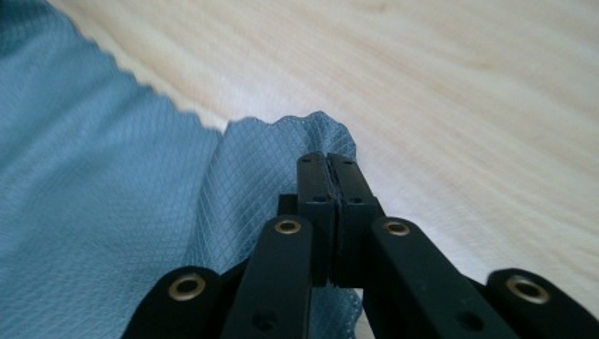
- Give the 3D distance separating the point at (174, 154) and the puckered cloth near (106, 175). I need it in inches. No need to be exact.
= 1
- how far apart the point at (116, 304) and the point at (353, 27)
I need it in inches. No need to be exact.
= 7
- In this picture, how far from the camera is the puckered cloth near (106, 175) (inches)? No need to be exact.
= 4
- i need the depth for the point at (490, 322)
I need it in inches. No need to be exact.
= 2
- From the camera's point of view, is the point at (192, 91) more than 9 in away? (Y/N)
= N
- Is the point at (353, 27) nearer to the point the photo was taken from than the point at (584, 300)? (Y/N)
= N
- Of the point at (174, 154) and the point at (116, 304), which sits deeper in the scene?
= point at (174, 154)
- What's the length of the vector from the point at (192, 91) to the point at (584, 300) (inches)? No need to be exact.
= 7
